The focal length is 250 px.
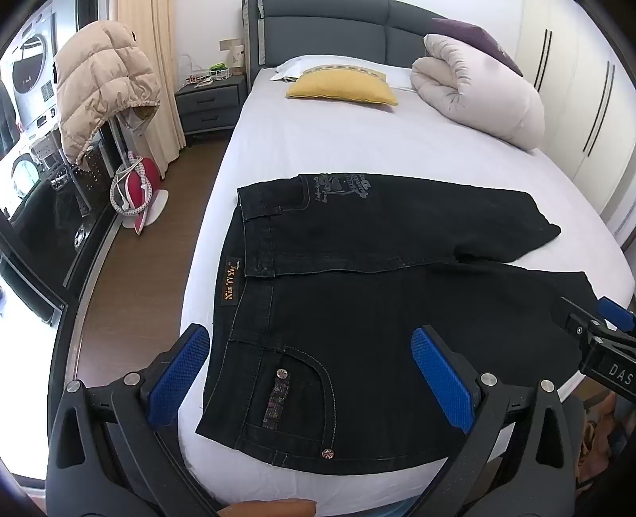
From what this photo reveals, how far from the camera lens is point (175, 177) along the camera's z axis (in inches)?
54.41

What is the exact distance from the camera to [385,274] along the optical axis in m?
0.357

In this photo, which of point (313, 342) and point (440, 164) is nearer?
point (313, 342)

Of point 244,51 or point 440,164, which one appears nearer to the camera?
point 440,164

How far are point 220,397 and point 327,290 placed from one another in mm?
196

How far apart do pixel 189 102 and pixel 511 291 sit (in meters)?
1.946

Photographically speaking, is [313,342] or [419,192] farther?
[419,192]

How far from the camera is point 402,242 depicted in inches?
15.92

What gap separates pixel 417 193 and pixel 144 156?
1.452 meters

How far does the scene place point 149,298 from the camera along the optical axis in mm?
912

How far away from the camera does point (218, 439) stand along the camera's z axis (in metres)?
0.200

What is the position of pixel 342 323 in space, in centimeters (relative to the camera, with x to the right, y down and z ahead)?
(3.8, 8.0, 29.9)

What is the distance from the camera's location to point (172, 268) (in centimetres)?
100.1

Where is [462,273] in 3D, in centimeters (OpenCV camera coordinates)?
(25.2, 2.3, 35.9)

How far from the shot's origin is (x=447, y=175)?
63.6 cm

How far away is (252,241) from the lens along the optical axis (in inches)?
15.28

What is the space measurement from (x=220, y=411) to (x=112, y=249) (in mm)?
1333

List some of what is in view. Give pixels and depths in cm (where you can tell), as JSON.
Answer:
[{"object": "yellow pillow", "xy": [342, 90], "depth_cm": 83.3}, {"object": "rolled white duvet", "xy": [477, 92], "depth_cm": 67.7}, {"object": "beige puffer jacket", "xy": [99, 88]}, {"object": "white bed", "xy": [318, 139], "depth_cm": 69.6}, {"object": "nightstand", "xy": [209, 105], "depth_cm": 136.6}]
